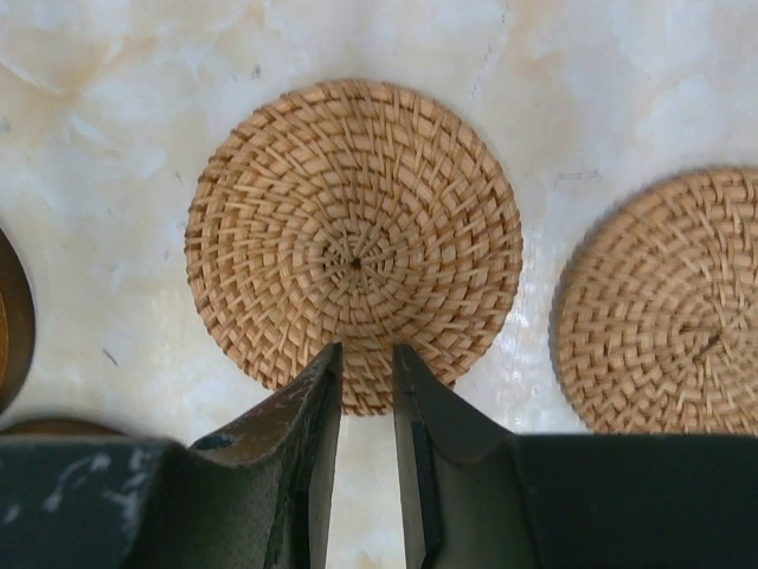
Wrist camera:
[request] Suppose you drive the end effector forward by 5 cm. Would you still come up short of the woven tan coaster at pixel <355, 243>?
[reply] No.
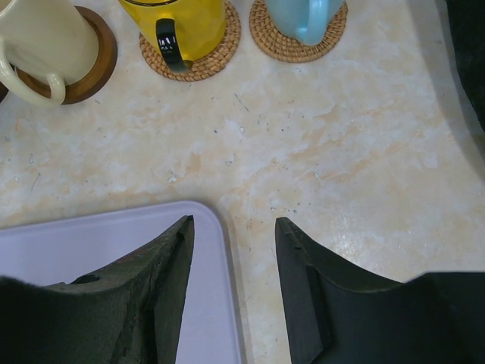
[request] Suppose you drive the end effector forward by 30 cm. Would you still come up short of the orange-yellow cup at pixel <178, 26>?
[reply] No.
